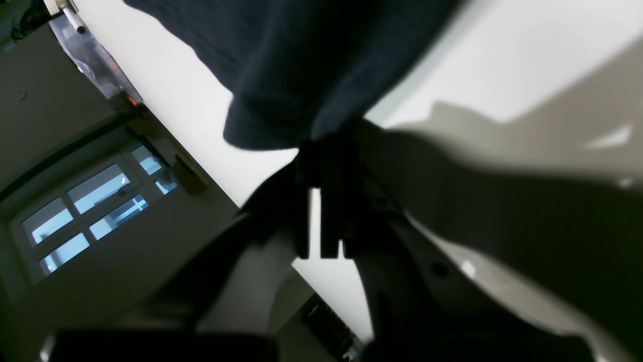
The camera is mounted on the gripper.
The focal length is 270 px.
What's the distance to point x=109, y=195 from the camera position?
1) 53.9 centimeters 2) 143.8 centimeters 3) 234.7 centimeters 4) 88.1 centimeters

3

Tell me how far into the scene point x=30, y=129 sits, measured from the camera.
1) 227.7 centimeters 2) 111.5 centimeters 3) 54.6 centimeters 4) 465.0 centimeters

1

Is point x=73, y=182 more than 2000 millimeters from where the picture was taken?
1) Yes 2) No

1

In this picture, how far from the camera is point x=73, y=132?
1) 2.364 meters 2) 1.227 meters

1

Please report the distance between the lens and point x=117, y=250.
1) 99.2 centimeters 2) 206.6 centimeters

2

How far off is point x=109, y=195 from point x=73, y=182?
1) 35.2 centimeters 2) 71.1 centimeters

1

